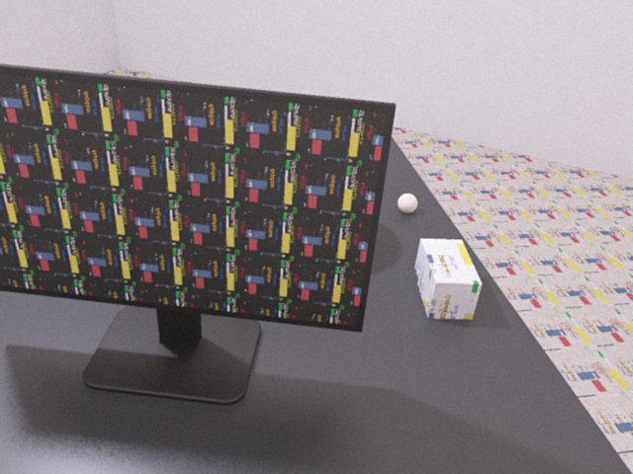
(1) The monitor near (188, 217) and the ball near (407, 203): how much farther off is the second one?
A: 19 cm
B: 31 cm
C: 80 cm
D: 49 cm
Solution: D
(2) Where along the depth axis is pixel (5, 125), counting from the camera?
A: 131 cm
B: 261 cm
C: 66 cm
Solution: C
(3) is the box near (446, 278) further away than 200 cm from cam
A: Yes
B: No
Solution: B
(4) Ranking pixel (137, 144) and pixel (422, 263) by distance from the camera, which comes out farther?
A: pixel (137, 144)
B: pixel (422, 263)
Solution: B
(5) What's the depth to pixel (321, 137)?
A: 63 cm
B: 42 cm
C: 28 cm
Solution: A
(6) Work out how far the box near (446, 278) is from the ball near (407, 203).
A: 32 cm
B: 19 cm
Solution: A
